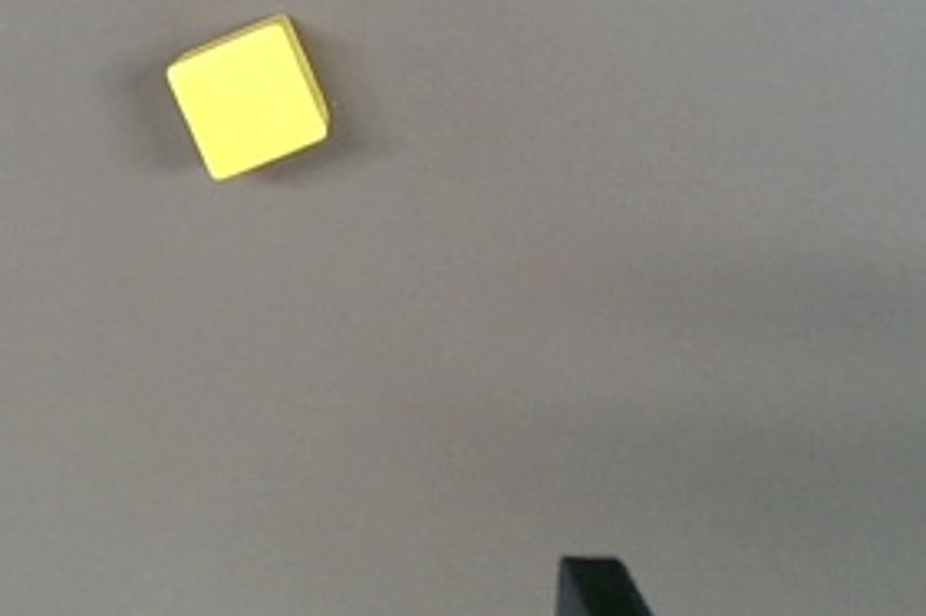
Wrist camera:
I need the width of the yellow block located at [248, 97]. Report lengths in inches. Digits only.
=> 2.1
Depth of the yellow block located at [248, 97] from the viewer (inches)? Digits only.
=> 19.6
